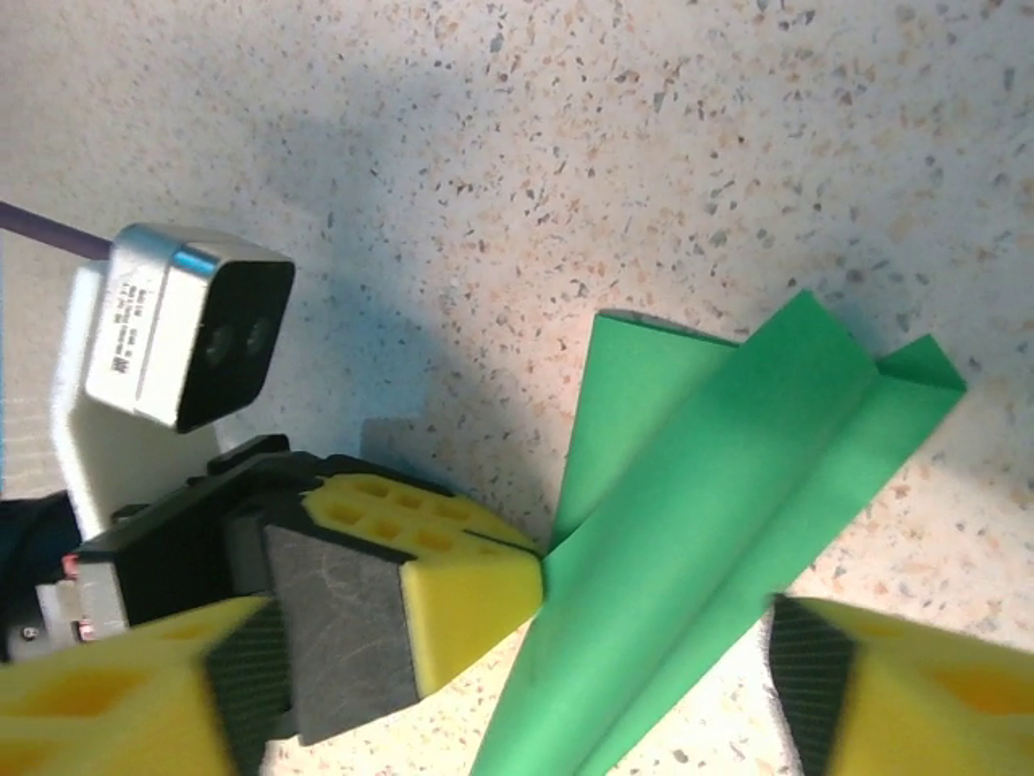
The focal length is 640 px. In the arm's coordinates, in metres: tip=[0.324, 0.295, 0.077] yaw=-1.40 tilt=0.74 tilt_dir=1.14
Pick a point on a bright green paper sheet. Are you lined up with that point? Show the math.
Bright green paper sheet: at (722, 459)
Going straight down, the gripper lands at: (671, 545)
Gap right in the picture ≈ 0.010 m
Gap up in the picture ≈ 0.019 m
Picture right, in the arm's axes = (cos(yaw), sin(yaw)) = (cos(-1.40), sin(-1.40)) = (0.170, -0.985)
Picture up, in the arm's axes = (-sin(yaw), cos(yaw)) = (0.985, 0.170)
Move = gap right · picture right + gap up · picture up = 0.010 · (0.170, -0.985) + 0.019 · (0.985, 0.170) = (0.020, -0.007) m
New position = tip + move = (0.324, 0.295) + (0.020, -0.007) = (0.344, 0.288) m
Length of the move = √(0.020² + (-0.007)²) = 0.021 m
Lined up (within 0.02 m)? 0.021 ≥ 0.02, so no
